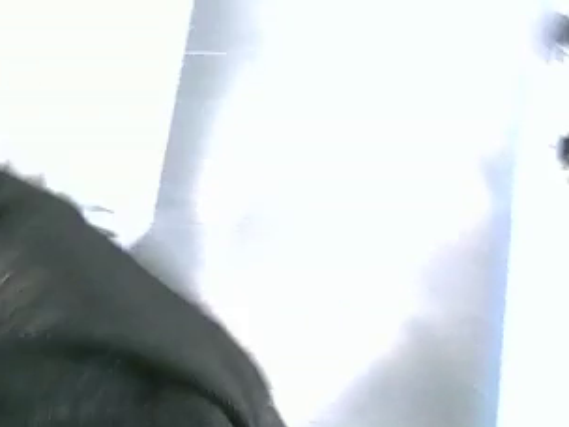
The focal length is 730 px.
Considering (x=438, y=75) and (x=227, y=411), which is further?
(x=438, y=75)

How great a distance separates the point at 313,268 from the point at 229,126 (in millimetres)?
103

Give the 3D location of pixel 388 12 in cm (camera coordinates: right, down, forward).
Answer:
(7.3, -14.0, 53.9)

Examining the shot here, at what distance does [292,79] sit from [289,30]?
0.03 m

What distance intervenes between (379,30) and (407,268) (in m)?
0.17

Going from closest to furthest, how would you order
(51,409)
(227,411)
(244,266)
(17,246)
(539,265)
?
(227,411)
(51,409)
(17,246)
(244,266)
(539,265)

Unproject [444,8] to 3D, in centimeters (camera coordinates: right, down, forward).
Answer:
(12.0, -15.3, 58.0)

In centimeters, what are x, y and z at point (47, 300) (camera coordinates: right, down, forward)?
(-5.4, 2.0, 16.3)

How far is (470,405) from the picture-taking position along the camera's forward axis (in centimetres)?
54.7

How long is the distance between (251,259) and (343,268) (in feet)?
0.24

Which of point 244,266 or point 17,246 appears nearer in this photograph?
point 17,246

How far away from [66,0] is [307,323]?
0.751 feet

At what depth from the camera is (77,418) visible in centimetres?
14.6

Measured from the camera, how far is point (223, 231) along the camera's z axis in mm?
426

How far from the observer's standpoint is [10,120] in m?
0.36

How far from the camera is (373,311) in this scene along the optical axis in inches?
19.38

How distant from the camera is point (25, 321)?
0.525 ft

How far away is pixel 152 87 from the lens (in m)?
0.41

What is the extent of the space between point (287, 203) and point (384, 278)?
0.314ft

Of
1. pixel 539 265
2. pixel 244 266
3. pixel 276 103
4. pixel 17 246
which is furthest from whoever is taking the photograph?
pixel 539 265

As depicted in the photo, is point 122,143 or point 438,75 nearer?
point 122,143

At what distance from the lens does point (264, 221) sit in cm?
44.6

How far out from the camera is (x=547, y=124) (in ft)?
2.14
